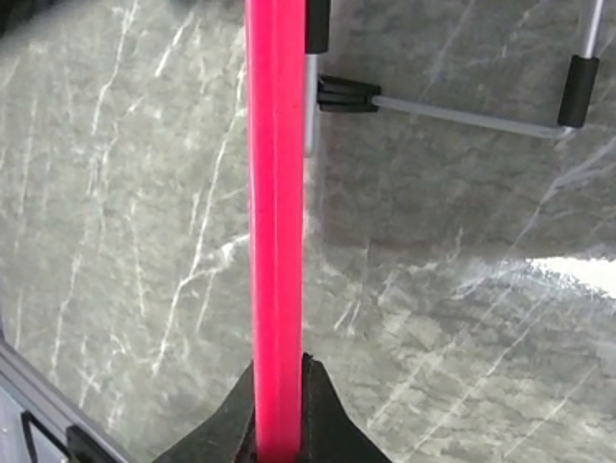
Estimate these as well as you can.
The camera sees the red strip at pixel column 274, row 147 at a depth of 8 centimeters.
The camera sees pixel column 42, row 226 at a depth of 63 centimeters.
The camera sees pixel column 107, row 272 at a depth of 56 centimeters.
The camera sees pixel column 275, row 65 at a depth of 8 centimeters.
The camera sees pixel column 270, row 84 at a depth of 8 centimeters.
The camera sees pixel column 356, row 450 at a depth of 9 centimeters.
